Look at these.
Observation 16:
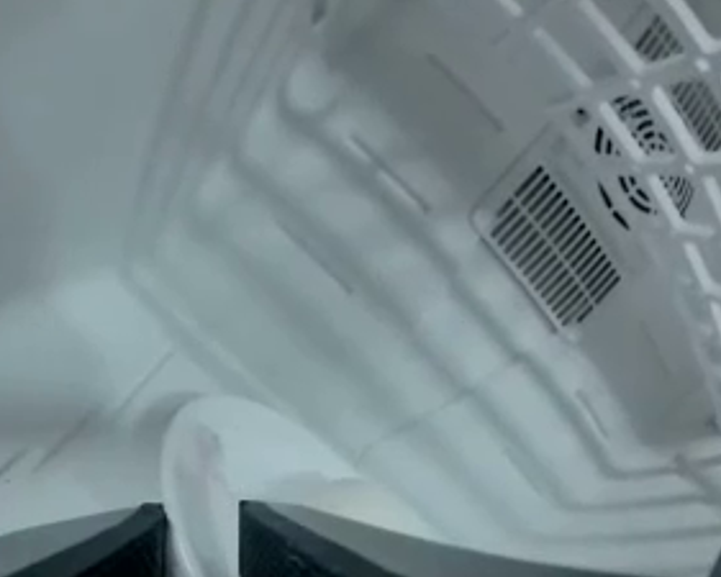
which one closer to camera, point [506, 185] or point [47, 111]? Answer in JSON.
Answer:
{"result": "point [47, 111]"}
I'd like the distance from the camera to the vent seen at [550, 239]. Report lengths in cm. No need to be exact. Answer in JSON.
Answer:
{"result_cm": 23}
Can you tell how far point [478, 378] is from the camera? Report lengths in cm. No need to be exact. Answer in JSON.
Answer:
{"result_cm": 24}
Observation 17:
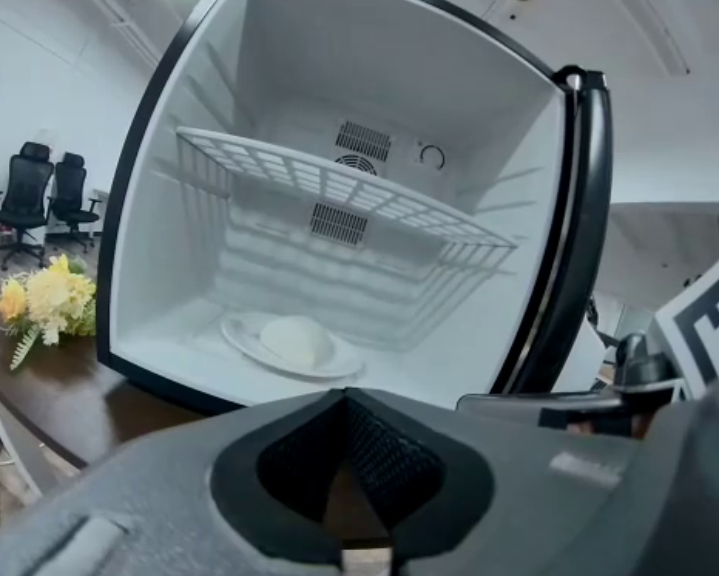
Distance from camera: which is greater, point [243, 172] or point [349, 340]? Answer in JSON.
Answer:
{"result": "point [349, 340]"}
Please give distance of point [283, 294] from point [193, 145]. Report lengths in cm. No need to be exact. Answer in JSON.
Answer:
{"result_cm": 25}
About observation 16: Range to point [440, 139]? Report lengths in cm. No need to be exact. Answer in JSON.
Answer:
{"result_cm": 21}
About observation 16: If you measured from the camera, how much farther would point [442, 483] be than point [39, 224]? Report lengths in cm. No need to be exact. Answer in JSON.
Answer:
{"result_cm": 17}
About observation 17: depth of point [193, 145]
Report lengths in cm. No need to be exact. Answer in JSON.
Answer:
{"result_cm": 19}
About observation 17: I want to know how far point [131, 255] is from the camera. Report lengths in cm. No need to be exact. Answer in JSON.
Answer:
{"result_cm": 16}
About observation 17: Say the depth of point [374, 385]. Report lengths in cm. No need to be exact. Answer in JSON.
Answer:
{"result_cm": 27}
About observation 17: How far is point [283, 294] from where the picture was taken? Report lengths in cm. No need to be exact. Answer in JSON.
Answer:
{"result_cm": 38}
